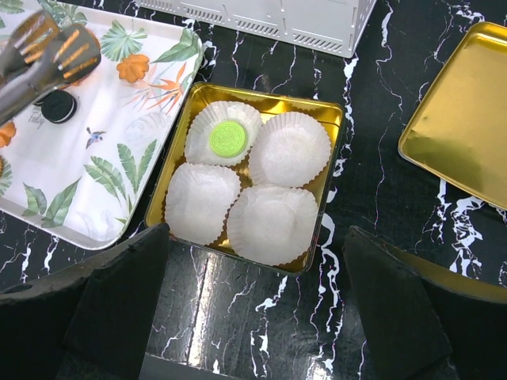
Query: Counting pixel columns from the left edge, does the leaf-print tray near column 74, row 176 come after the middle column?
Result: no
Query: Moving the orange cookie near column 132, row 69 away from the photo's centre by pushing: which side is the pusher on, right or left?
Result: right
